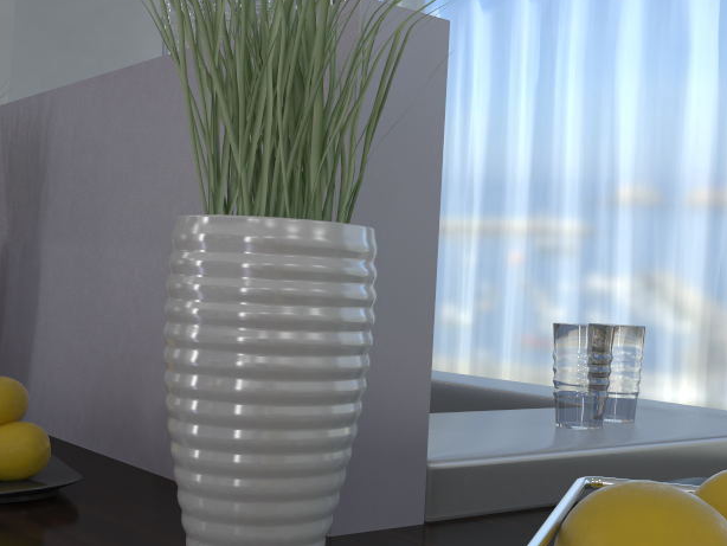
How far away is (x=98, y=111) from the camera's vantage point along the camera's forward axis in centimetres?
130

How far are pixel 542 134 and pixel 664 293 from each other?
3.26ft

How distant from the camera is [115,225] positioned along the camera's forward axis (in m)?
1.24

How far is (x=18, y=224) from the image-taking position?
1495mm

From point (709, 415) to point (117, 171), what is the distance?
835mm

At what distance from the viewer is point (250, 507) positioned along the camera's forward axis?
70 centimetres

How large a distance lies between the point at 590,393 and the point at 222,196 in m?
0.60

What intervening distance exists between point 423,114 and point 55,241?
654 mm

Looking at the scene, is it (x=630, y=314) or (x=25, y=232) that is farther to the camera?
(x=630, y=314)

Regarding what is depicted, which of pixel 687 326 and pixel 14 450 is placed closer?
pixel 14 450

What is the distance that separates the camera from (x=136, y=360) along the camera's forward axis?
1.17 m

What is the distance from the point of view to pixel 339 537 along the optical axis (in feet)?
2.83

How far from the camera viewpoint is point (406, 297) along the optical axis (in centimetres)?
91

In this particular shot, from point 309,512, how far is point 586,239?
3901 mm

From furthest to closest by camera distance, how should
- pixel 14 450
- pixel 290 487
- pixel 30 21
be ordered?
1. pixel 30 21
2. pixel 14 450
3. pixel 290 487

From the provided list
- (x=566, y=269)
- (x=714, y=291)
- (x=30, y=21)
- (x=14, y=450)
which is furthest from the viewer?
(x=30, y=21)

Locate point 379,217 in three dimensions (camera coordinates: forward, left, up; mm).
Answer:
(888, -14, 47)

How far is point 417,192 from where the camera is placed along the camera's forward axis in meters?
0.91

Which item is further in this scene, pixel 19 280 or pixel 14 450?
pixel 19 280

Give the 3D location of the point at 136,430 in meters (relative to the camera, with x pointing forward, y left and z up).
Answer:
(1.16, 0.24, -0.17)

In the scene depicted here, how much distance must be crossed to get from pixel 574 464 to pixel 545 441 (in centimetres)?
5

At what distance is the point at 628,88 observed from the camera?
4.35 meters

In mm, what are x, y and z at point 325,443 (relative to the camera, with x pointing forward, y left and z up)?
(713, 25, -115)
